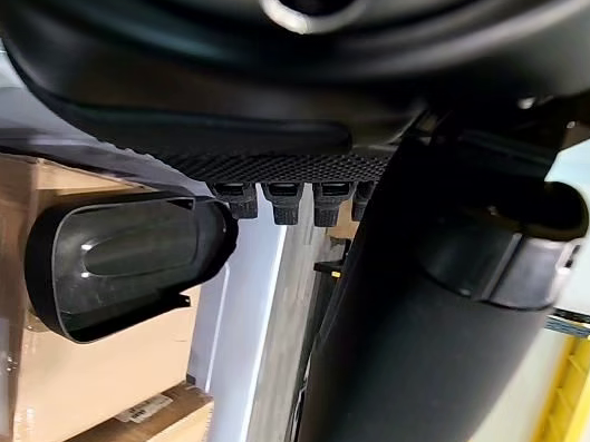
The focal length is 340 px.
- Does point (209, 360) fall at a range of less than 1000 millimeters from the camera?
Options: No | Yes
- Yes
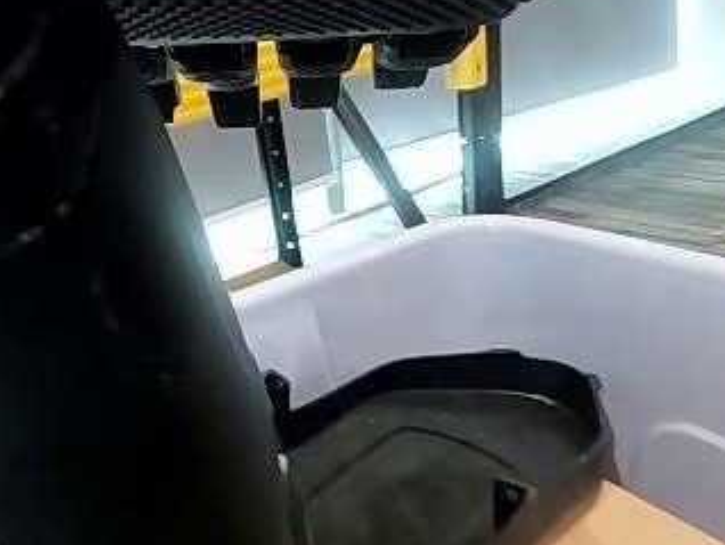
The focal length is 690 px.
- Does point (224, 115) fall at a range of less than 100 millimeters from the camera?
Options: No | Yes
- No
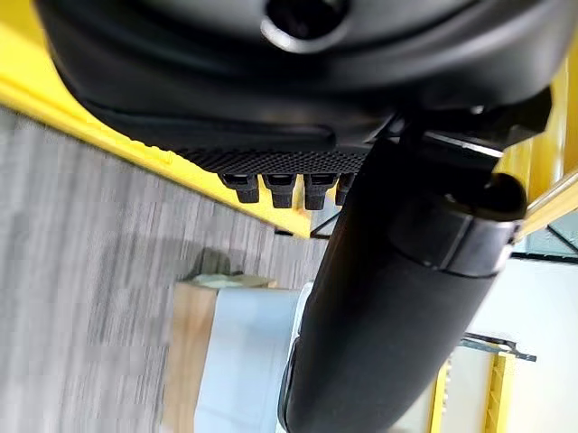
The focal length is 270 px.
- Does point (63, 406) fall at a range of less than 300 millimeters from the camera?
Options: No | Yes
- No
